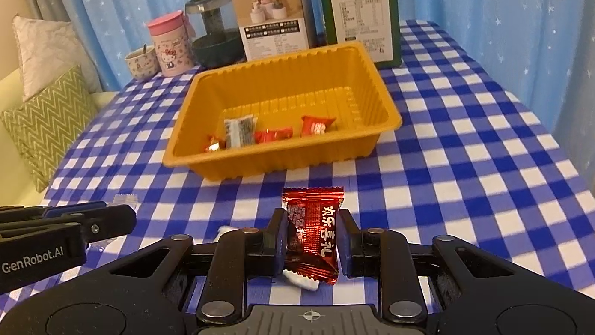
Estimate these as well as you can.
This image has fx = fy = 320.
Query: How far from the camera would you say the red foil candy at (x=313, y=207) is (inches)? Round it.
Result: That's 6 inches.
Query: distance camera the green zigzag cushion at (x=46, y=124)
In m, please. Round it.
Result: Approximately 0.93 metres.
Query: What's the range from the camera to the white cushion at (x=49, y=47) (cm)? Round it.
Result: Roughly 99 centimetres from the viewpoint.
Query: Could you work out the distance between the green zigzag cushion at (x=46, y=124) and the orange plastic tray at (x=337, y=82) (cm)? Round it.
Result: My estimate is 116 centimetres.
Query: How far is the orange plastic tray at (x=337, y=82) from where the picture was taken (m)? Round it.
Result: Roughly 0.50 metres.
